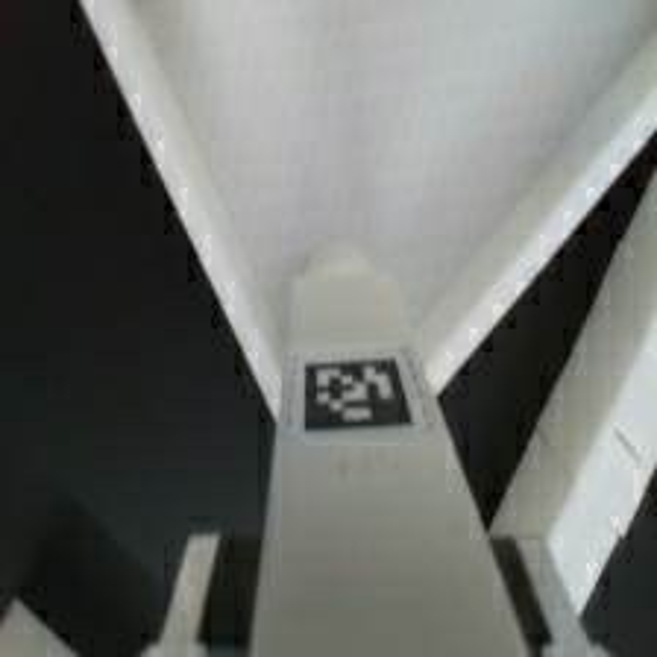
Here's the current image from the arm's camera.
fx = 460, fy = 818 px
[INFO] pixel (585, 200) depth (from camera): 14.5 centimeters
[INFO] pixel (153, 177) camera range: 16.7 centimeters
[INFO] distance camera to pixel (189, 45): 16.0 centimeters
